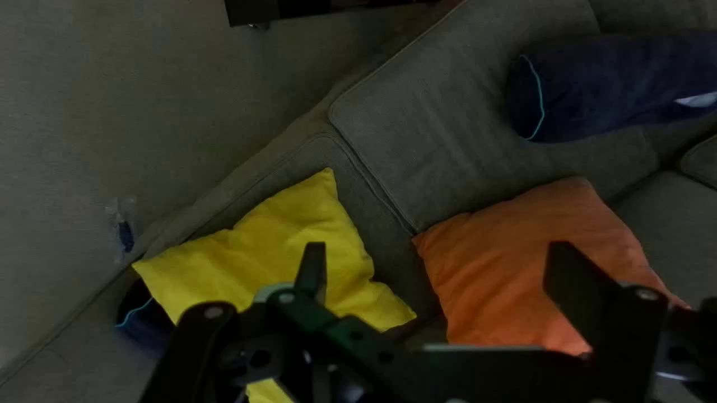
For this image, determine the depth of the point at [217, 42].
1289mm
Tell me the distance from the viewpoint to the yellow pillow seen at [274, 247].
803mm
Depth reading at the point at [134, 186]?
1393mm
what is distance of the point at [646, 325] to the camera
96mm
I'd like the distance from the camera to the point at [490, 258].
794mm
What's the straight distance from the yellow pillow seen at [274, 247] over to the point at [380, 130]?
324mm
